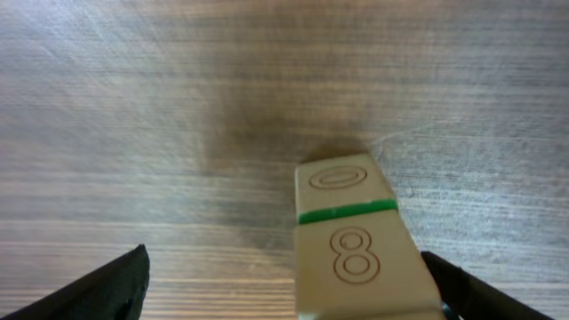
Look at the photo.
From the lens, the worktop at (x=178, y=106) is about 10.4 cm away.
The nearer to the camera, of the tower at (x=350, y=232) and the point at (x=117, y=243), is the tower at (x=350, y=232).
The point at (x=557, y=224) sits 12.3 cm from the camera.
